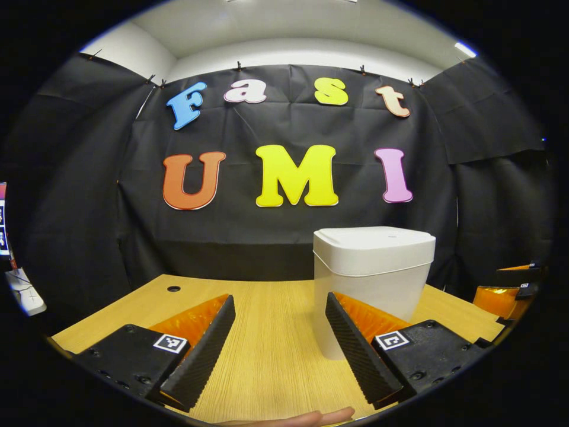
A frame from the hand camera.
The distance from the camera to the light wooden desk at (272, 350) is 28.5 centimeters.
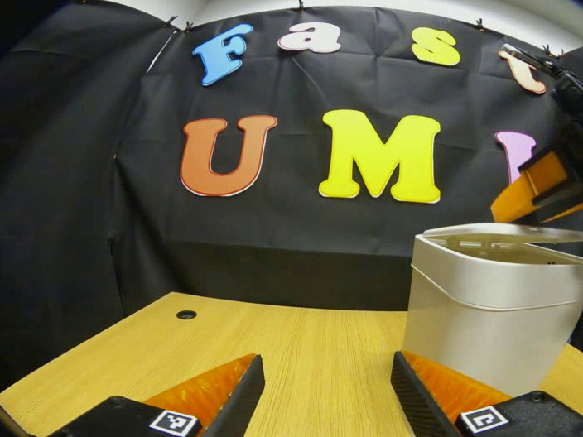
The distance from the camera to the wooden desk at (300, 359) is 39.0 centimeters.
